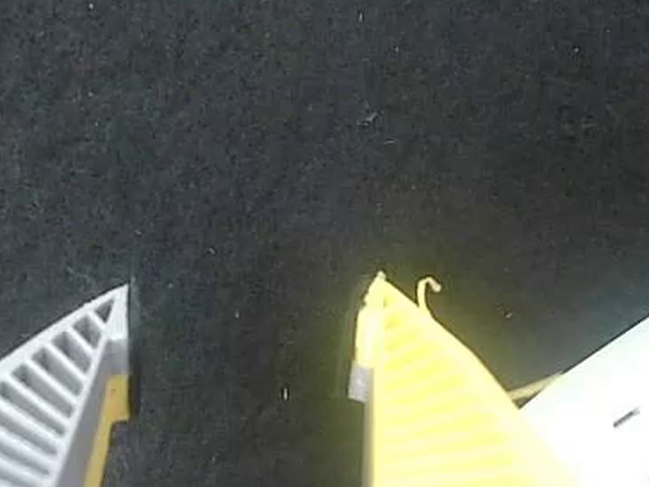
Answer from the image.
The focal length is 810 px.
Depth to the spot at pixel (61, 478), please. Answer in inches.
Depth: 3 inches.
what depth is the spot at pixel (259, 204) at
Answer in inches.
That's 7 inches.
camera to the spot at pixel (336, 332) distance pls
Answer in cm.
Looks like 17 centimeters.
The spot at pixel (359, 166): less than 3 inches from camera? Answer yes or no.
No
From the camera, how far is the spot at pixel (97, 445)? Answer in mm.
The depth is 101 millimeters.
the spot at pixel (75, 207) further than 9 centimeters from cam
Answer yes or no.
Yes
